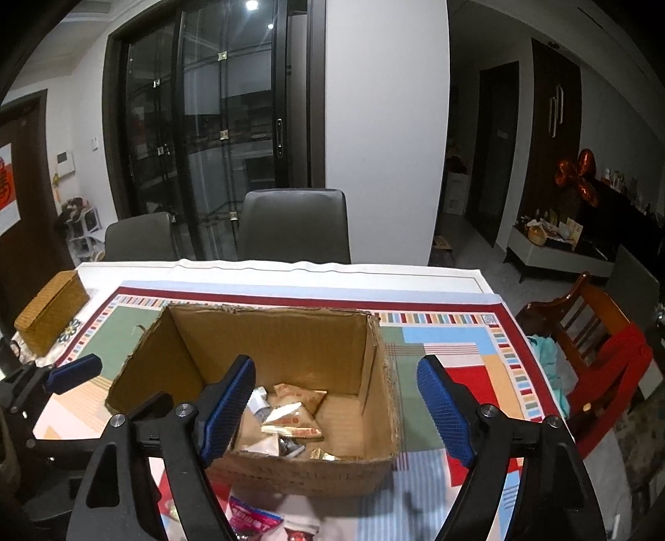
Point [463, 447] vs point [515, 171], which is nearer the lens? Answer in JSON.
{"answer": "point [463, 447]"}
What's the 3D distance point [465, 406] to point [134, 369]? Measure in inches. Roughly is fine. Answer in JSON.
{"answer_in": 10}
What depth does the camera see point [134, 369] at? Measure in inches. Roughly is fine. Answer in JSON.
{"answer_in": 7}
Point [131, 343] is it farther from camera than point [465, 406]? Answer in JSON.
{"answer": true}
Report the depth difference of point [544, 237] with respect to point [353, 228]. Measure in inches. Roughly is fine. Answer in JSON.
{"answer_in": 9}
